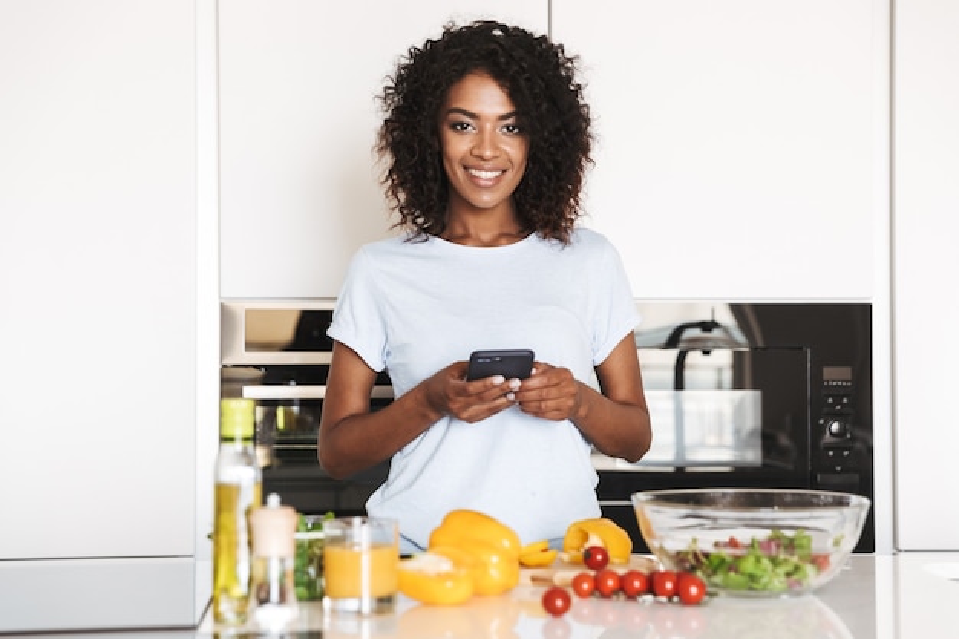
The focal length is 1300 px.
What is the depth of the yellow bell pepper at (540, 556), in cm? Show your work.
Endpoints: (519, 558), (557, 552)
Real size: about 4.9 cm
Size in pixels = sqrt((557 - 519)^2 + (558 - 552)^2) = 38 px
Depth = focal length * real size / size in pixels = 1300 * 4.9 / 38 = 167.6 cm
